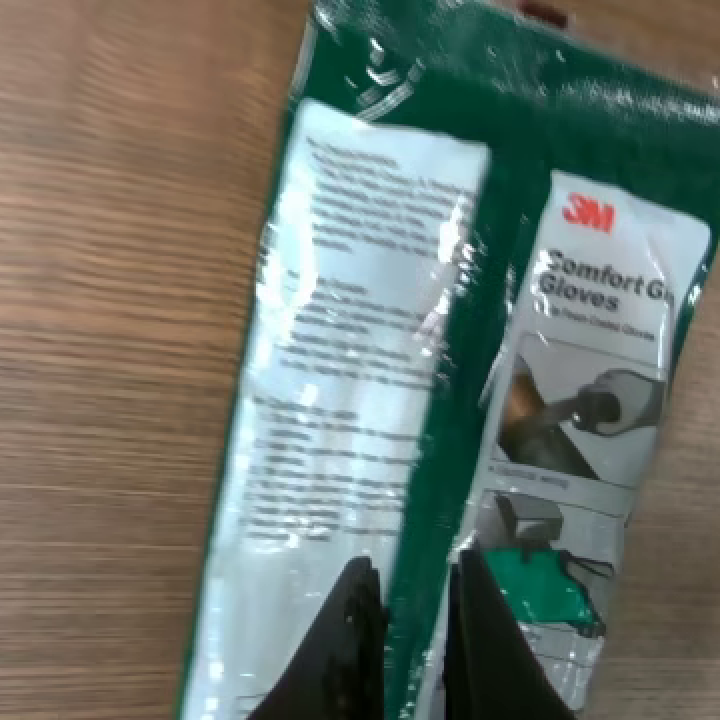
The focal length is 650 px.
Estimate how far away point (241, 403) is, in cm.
17.1
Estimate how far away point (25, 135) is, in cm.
15.6
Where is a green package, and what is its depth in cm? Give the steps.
Location: (503, 173)
Edge pixels: (246, 343), (658, 424)
Size in pixels = sqrt((658 - 246)**2 + (424 - 343)**2) = 420 px
Physical size ~ 12.5 cm
Distance = focal length * physical size / size in pixels = 650 * 12.5 / 420 = 19.3 cm
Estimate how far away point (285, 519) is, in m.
0.173
